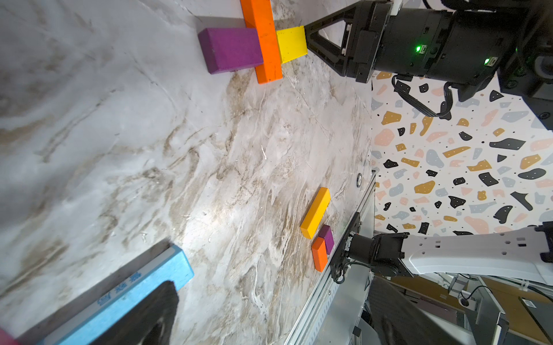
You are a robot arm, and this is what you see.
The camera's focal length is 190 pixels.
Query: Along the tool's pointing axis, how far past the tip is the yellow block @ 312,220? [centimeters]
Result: Around 19.9 centimeters forward.
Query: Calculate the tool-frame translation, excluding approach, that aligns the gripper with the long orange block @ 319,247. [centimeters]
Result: The alignment correction needed for the long orange block @ 319,247 in the gripper's frame is 8.9 centimeters to the right and 18.5 centimeters down.
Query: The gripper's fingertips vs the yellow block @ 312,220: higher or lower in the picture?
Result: The gripper's fingertips are lower in the picture.
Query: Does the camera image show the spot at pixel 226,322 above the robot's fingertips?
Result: No.
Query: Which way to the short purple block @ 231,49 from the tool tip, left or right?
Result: Confirmed: left.
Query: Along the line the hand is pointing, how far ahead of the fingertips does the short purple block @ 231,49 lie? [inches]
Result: Still 5.3 inches.
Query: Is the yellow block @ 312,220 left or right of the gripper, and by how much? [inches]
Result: Roughly 2.6 inches to the right.
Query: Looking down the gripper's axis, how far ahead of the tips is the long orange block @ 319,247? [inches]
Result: 8.2 inches or so.
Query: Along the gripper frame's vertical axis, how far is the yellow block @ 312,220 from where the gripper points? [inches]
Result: For the arm to point straight at the yellow block @ 312,220, its up/down shift in gripper coordinates is 4.7 inches down.
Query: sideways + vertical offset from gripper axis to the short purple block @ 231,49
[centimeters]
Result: Move 3.6 centimeters to the left and 10.6 centimeters up.
